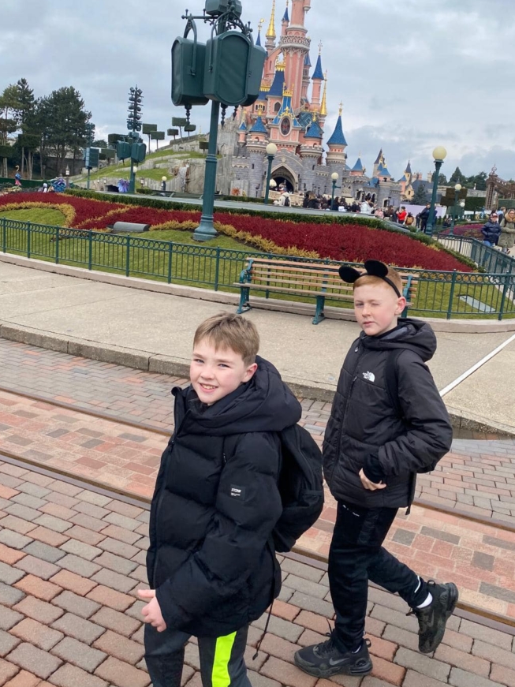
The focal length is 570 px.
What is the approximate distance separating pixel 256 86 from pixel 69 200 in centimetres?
924

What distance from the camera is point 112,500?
379cm

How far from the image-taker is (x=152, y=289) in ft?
35.8

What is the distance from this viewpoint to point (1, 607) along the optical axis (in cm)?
279

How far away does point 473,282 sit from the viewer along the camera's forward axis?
31.3 ft

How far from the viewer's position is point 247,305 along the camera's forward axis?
9.68 meters

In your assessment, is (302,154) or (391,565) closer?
(391,565)

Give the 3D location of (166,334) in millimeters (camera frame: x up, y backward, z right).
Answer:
(130, -7714, -1227)

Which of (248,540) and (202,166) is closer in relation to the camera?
(248,540)

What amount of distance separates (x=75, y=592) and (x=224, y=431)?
68.7 inches

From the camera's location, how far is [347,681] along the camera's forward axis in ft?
8.25

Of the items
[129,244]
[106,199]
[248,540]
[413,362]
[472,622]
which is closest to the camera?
[248,540]

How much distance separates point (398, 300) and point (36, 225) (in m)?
11.9

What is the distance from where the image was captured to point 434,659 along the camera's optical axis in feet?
8.75

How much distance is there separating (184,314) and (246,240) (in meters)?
5.57

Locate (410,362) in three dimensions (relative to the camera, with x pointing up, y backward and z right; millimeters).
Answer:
(-73, -2224, 595)

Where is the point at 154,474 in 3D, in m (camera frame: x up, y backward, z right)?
(-0.94, -4.16, -0.74)

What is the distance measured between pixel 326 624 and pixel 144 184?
205 feet

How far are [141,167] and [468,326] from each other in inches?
2660

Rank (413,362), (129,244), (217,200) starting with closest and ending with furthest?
(413,362), (129,244), (217,200)

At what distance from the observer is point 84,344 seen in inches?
273

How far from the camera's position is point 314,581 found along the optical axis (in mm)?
3159

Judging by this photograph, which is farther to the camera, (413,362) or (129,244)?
(129,244)
